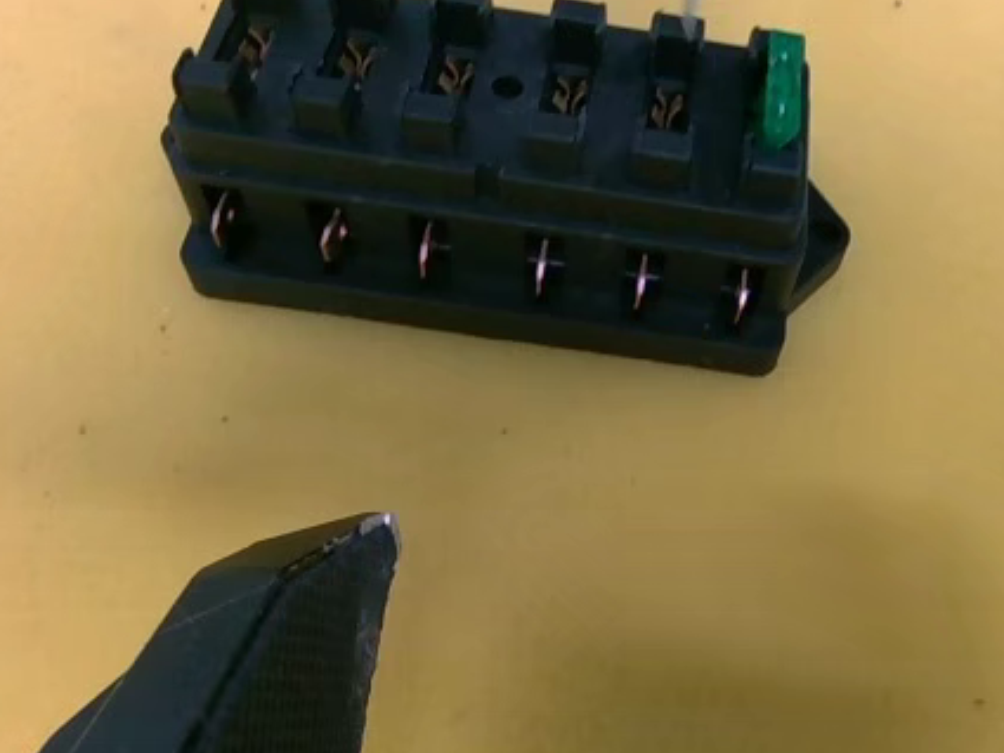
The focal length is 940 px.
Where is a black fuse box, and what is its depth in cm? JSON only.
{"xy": [445, 159], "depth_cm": 12.6}
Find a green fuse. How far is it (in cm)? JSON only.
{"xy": [785, 48], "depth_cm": 12.9}
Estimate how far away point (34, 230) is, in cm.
14.6
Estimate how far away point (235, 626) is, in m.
0.07
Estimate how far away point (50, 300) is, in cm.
14.1
